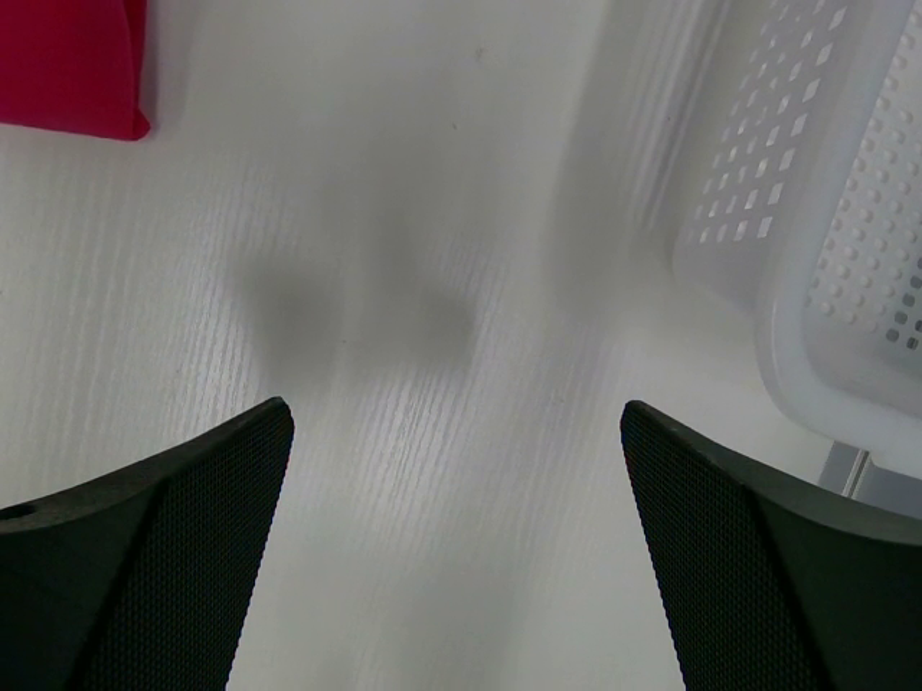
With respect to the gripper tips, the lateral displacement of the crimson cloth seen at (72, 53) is 0.120 metres left.
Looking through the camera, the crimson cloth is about 0.175 metres away.
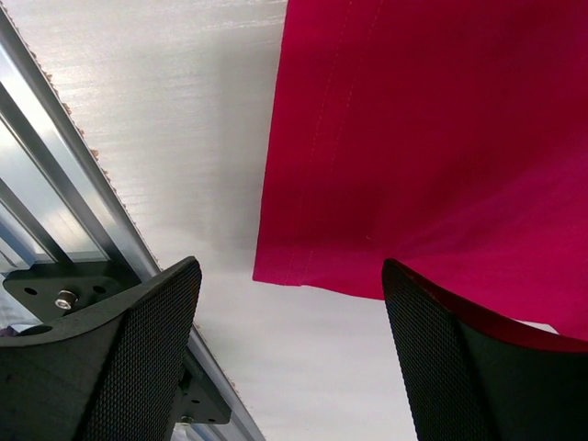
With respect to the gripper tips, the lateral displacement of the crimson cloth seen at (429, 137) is 0.045 metres right.
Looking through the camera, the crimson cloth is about 0.112 metres away.
